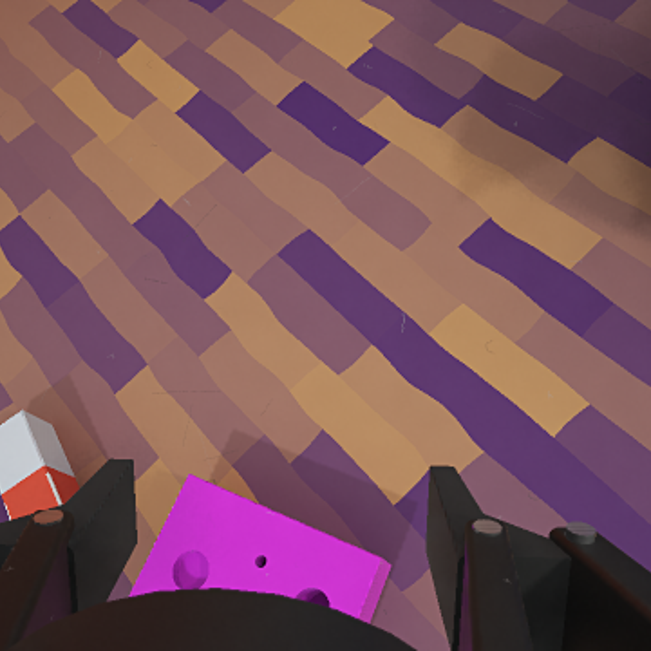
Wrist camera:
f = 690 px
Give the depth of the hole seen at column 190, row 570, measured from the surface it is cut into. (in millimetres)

6 mm

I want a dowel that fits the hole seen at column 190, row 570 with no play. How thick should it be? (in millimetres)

15 mm

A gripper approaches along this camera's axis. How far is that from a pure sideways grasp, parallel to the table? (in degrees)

62°

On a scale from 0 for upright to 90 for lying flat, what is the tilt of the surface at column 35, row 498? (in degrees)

90°

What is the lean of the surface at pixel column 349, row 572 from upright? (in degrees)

90°

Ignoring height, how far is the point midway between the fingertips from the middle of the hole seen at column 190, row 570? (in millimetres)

71 mm

